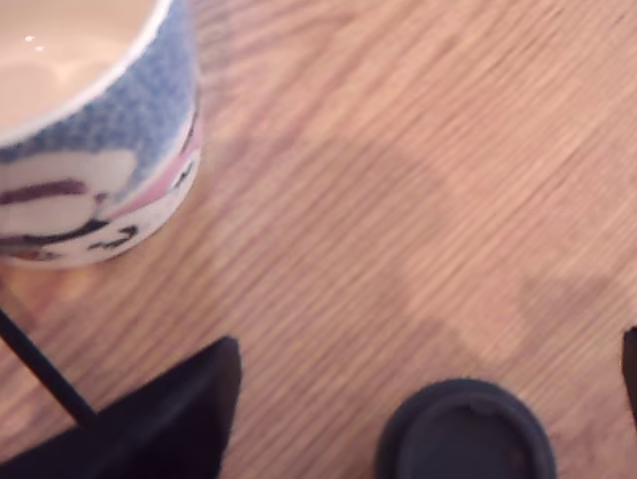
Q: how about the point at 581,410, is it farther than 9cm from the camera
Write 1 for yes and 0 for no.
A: 1
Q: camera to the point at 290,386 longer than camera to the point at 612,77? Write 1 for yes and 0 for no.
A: 0
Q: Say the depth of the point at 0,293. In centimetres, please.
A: 19.4cm
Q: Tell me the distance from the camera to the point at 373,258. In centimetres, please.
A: 19.9cm
